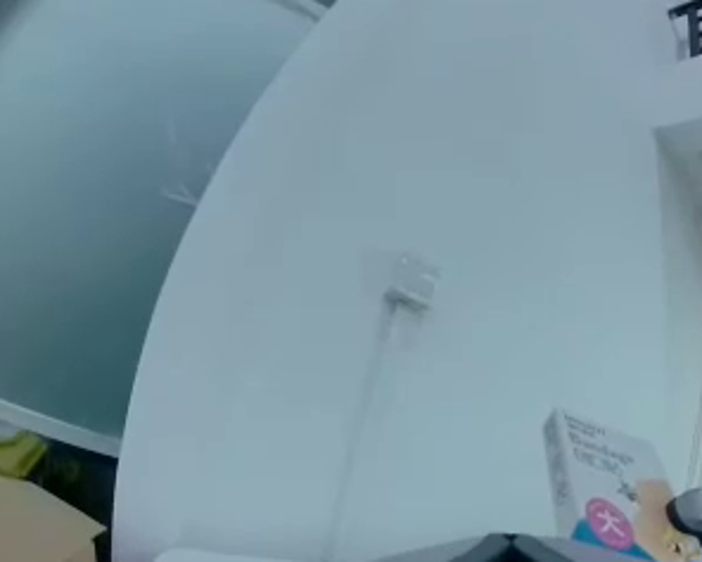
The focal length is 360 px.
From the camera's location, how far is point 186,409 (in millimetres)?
520

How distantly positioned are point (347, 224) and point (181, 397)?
14.58 inches

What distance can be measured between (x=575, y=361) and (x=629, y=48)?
59.14 inches

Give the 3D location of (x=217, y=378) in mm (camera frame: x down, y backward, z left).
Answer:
(133, -545, 201)

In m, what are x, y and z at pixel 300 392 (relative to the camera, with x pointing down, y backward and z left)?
(0.174, -0.588, 0.088)

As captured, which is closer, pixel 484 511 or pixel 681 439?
pixel 484 511

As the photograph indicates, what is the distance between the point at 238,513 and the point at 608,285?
1.138 metres

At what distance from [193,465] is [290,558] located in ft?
0.735

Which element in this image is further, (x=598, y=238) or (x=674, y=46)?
(x=674, y=46)

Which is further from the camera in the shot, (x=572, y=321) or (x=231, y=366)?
(x=572, y=321)

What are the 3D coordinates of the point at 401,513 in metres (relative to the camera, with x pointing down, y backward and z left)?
(0.441, -0.606, -0.067)

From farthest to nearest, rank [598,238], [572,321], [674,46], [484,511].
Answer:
[674,46] > [598,238] > [572,321] > [484,511]

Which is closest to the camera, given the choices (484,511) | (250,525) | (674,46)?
(250,525)

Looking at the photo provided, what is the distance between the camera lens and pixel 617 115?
1.076 m

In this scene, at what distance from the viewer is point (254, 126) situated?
0.603 metres

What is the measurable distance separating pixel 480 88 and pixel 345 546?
101.7 centimetres

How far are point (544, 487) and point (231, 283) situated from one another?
0.864 meters

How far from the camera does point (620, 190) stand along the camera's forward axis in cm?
102.7

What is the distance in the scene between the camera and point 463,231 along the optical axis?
2.437 feet

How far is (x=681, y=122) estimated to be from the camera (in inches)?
43.36

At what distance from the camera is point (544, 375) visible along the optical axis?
0.783 meters

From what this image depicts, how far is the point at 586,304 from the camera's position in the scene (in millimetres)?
883

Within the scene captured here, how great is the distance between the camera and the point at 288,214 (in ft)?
2.022
